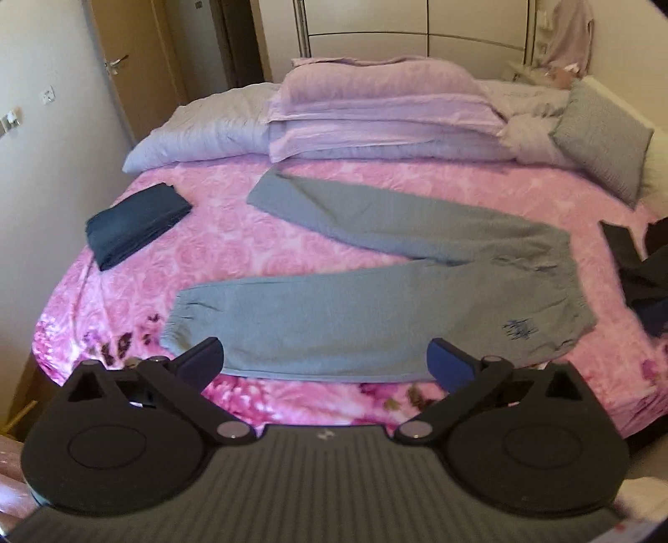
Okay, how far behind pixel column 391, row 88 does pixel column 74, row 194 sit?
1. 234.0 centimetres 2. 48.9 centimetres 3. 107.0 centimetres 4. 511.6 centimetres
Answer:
2
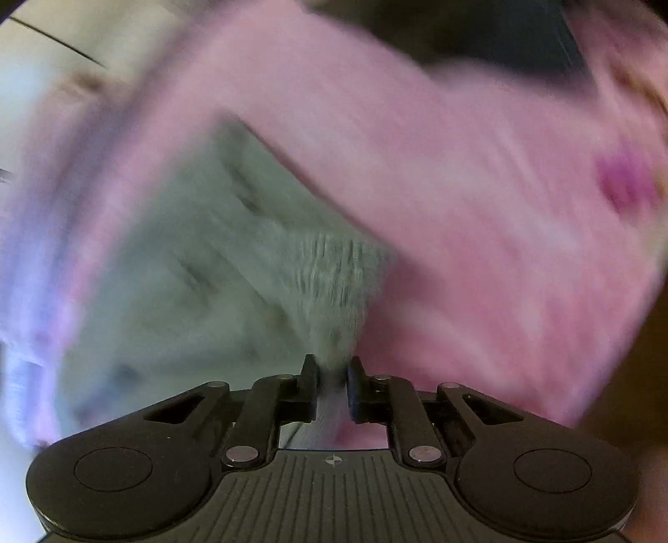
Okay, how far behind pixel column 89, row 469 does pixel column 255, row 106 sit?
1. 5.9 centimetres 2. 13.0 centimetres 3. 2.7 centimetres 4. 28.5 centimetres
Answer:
4
